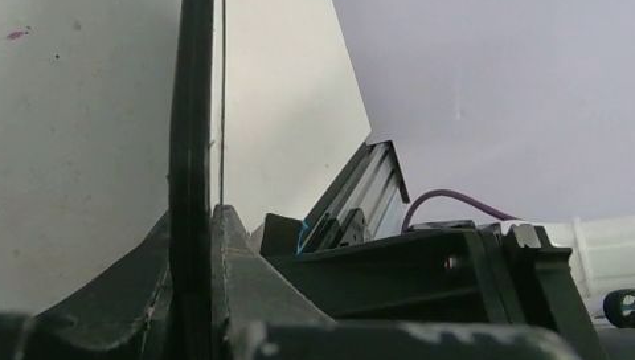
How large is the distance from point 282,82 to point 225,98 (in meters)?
0.115

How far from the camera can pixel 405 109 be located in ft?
2.523

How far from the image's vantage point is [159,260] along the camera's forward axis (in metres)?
0.099

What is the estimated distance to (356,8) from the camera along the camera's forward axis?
735mm

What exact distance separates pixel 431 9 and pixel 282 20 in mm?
248

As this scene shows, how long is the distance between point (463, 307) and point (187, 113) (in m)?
0.132

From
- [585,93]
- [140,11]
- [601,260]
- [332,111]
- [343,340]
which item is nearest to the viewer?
[343,340]

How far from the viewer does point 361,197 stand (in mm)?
659

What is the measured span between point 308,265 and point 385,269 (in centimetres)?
2.6

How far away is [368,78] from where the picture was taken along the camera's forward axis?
765 millimetres

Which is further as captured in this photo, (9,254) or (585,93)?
(585,93)

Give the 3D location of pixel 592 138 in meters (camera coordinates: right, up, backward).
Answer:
(0.316, 0.050, -0.722)

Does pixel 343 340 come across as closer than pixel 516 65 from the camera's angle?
Yes

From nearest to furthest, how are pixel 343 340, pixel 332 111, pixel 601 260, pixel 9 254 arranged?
pixel 343 340 → pixel 9 254 → pixel 601 260 → pixel 332 111

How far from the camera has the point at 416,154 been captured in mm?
788

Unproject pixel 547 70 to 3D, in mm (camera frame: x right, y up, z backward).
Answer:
(263, 128, -707)

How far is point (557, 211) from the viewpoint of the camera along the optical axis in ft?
2.507

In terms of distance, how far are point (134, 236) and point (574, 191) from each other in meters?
0.612

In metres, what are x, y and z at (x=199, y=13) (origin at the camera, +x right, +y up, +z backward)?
(-0.020, 0.029, -0.096)

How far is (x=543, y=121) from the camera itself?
28.76 inches

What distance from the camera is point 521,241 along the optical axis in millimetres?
186

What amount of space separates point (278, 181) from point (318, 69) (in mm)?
193

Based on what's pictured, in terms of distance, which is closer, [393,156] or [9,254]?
[9,254]
